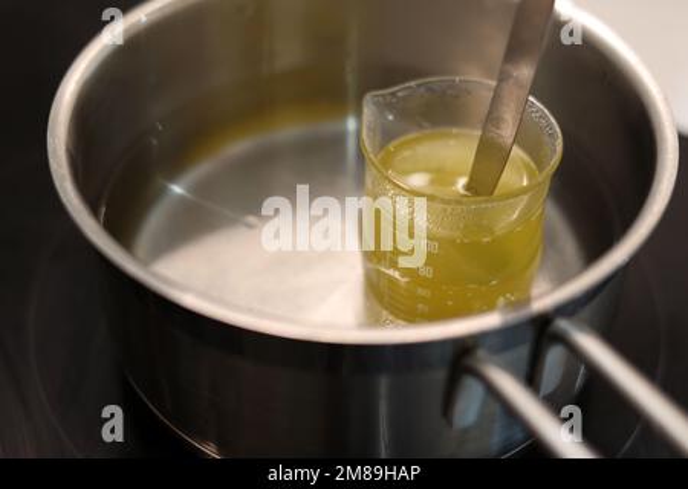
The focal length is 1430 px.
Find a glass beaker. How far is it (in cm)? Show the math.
Position in the image: (450, 225)
Opposite edges: (450, 78), (450, 317)
Span in the image = 317 - 78 = 239 px
Physical span ≈ 7.8 cm
Depth = focal length · physical span / span in the image = 1430 · 7.8 / 239 = 46.7 cm
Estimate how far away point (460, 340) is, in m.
0.38
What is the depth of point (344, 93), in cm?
55.4
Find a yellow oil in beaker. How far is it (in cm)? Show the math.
Position in the image: (456, 229)
Opposite edges: (441, 129), (468, 314)
Span in the image = √((468 - 441)² + (314 - 129)²) = 187 px
Physical span ≈ 6.1 cm
Depth = focal length · physical span / span in the image = 1430 · 6.1 / 187 = 46.6 cm
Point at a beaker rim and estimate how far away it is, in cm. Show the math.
Position in the image: (460, 197)
Opposite edges: (361, 126), (560, 162)
Span in the image = √((560 - 361)² + (162 - 126)²) = 202 px
Physical span ≈ 6.5 cm
Depth = focal length · physical span / span in the image = 1430 · 6.5 / 202 = 46.0 cm
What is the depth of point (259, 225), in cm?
52.5
